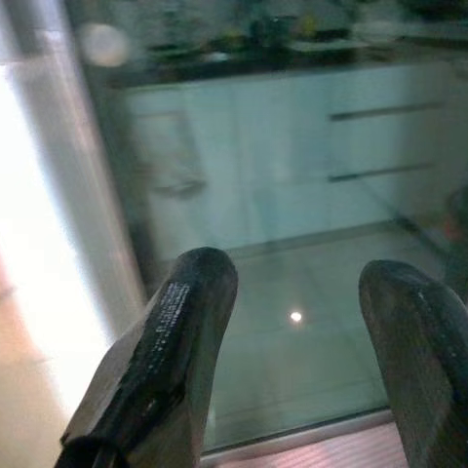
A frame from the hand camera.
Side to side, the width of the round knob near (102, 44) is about 5.2 cm.
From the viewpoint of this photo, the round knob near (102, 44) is 44.5 cm away.
